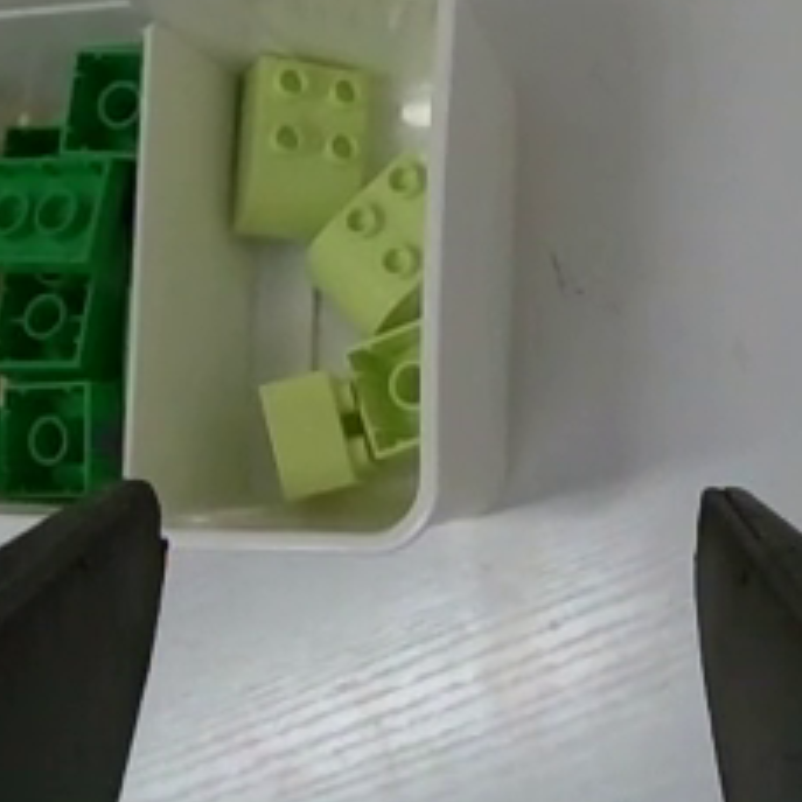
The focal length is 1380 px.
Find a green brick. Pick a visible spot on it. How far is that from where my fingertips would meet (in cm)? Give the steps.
Where the fingertips would meet: pixel (421, 517), depth ≈ 14.9 cm
Green brick: pixel (309, 113), depth ≈ 38.4 cm
Forward = object depth - fingertip depth = 38.4 - 14.9 = 23.5 cm
Right of the fingertips ≈ -4.1 cm
Down from the fingertips ≈ -8.2 cm
Distance = √(forward² + right² + down²) = √(23.5² + (-4.1)² + (-8.2)²) = 25.2 cm
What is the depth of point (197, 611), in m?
0.409
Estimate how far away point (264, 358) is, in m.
0.405
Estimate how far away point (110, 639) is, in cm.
13.0
